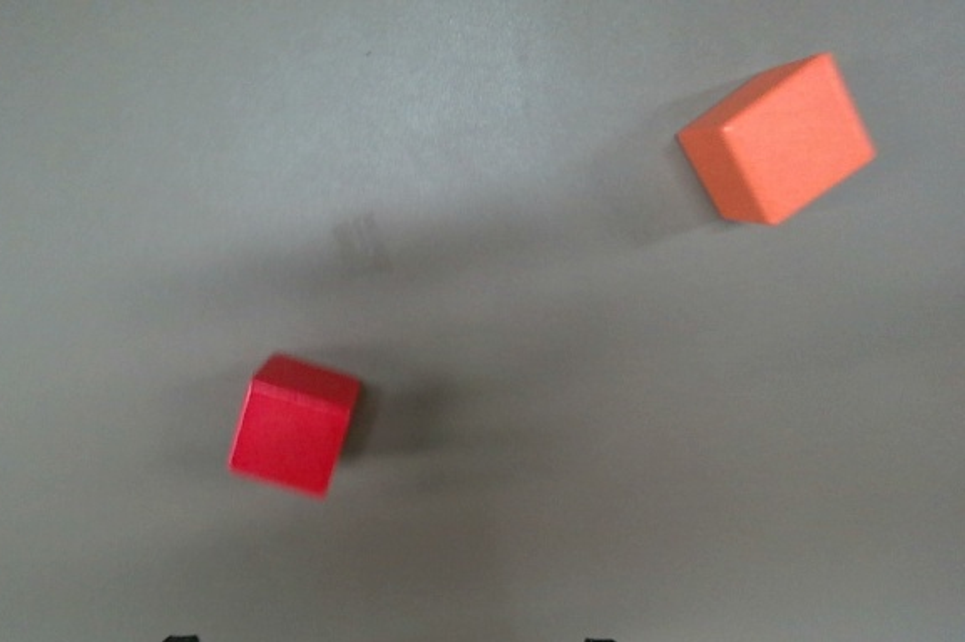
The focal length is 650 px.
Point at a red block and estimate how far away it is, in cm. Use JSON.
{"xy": [296, 422], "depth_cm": 29.5}
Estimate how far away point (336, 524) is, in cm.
37.0
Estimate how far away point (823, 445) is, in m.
0.365
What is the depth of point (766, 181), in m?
0.270
